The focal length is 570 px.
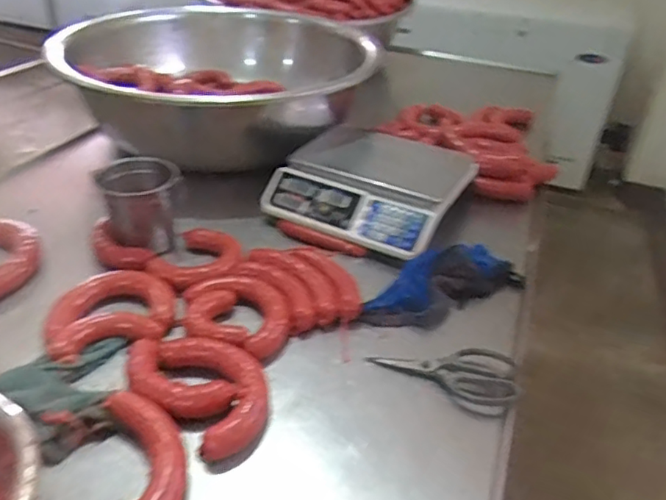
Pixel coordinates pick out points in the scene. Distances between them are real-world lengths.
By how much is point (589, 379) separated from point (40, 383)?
166.0 cm

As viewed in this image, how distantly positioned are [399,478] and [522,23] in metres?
2.113

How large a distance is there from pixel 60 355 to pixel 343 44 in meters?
0.996

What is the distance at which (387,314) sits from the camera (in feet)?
2.902

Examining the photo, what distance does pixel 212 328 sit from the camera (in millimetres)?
799

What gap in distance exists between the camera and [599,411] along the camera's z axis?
5.913 feet

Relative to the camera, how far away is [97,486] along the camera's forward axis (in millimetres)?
637

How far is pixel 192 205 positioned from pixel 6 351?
0.403 meters

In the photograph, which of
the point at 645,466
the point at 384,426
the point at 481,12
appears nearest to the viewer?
the point at 384,426

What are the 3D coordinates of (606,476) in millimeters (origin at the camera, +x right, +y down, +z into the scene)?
(798, 659, 1666)

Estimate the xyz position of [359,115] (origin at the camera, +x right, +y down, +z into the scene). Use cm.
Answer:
(6.3, -31.9, 135.1)

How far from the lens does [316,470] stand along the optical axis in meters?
0.717

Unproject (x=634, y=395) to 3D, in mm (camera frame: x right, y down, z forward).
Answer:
(964, 464, 1825)

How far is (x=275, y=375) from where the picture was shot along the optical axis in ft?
2.589

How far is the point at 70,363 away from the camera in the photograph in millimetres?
757

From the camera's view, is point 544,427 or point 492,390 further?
point 544,427

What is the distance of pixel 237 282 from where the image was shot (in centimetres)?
89.4

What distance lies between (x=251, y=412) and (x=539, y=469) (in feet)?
4.088

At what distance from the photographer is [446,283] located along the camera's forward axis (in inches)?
36.72

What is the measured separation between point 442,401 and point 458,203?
54.8 cm

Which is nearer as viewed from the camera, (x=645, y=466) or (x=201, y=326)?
(x=201, y=326)

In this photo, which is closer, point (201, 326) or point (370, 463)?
point (370, 463)

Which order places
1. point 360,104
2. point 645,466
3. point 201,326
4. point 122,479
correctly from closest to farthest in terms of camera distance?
point 122,479, point 201,326, point 360,104, point 645,466
